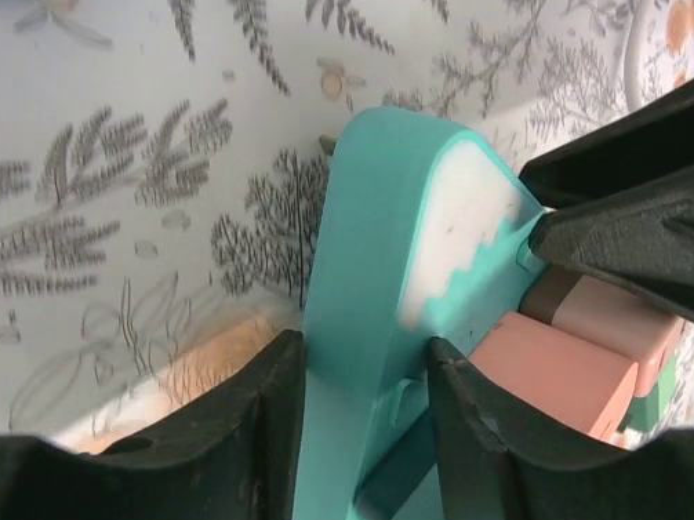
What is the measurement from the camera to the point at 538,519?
5.2 centimetres

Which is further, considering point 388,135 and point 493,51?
point 493,51

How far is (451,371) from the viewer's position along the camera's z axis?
0.111 meters

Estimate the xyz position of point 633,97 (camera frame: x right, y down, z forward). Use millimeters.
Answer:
(153, -87, 285)

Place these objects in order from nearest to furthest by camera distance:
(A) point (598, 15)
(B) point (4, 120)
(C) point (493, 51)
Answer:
(B) point (4, 120) → (C) point (493, 51) → (A) point (598, 15)

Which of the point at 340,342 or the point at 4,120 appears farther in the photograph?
the point at 340,342

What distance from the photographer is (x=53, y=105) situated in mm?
117

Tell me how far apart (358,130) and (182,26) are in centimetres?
4.9

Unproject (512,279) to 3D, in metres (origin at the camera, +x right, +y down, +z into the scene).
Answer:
(0.053, 0.006, 0.171)

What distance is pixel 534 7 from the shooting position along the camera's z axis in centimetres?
21.9

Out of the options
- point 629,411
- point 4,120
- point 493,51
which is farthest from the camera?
point 629,411

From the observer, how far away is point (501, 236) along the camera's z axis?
156 mm

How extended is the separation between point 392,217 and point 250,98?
0.053 meters

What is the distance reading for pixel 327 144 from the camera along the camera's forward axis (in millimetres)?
164

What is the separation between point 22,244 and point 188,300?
1.62 inches

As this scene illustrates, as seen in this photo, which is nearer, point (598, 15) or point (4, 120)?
point (4, 120)

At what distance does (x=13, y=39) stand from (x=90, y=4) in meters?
0.018

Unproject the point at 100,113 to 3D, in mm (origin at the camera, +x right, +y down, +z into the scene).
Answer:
(-55, -33, 123)

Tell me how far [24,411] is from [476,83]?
7.04 inches

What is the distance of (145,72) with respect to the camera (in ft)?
0.420

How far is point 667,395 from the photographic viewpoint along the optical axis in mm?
338

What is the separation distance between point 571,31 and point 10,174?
0.749 feet

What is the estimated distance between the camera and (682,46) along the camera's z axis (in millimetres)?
319
